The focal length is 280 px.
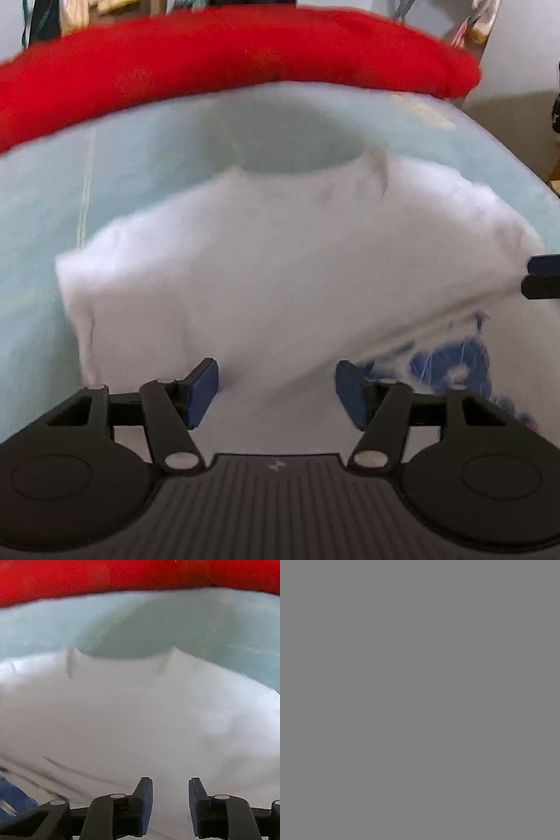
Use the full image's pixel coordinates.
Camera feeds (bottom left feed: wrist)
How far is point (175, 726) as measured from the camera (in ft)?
0.738

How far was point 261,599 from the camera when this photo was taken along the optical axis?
0.412 meters

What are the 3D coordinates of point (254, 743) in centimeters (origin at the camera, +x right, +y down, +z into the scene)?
(8.7, 3.2, 19.6)

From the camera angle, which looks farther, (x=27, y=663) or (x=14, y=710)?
(x=27, y=663)

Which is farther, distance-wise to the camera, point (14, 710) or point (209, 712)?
point (14, 710)

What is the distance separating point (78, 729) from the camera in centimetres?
24.3

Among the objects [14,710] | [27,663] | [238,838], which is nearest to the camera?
[238,838]

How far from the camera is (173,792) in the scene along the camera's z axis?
0.597ft

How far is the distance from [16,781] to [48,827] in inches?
6.42

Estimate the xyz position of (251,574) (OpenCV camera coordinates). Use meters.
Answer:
(0.189, -0.228, 0.425)

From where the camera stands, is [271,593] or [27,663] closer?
[27,663]

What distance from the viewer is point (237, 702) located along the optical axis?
232mm

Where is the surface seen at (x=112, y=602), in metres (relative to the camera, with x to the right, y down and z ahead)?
(-0.055, -0.180, 0.488)

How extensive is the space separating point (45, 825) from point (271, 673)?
0.876 feet

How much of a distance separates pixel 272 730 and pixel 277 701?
0.038 m

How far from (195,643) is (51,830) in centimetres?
29.8

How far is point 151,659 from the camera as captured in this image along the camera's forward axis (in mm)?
309

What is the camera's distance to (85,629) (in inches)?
16.52

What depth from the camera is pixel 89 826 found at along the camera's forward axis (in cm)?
7.5

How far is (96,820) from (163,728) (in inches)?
5.93

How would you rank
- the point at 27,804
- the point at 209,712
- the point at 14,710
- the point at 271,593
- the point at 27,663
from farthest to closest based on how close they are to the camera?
the point at 271,593 > the point at 27,663 > the point at 14,710 > the point at 209,712 > the point at 27,804

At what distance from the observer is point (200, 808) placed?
0.094 metres

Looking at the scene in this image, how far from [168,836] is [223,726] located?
0.325ft
